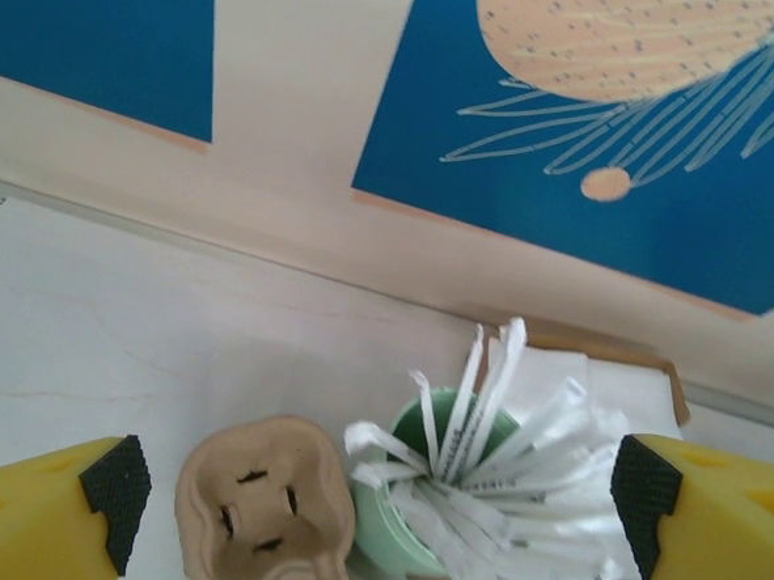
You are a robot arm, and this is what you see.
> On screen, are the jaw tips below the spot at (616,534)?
no
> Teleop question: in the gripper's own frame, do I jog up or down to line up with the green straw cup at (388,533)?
down
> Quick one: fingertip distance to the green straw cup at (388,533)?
24.2 centimeters
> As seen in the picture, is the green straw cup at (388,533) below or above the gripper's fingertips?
below
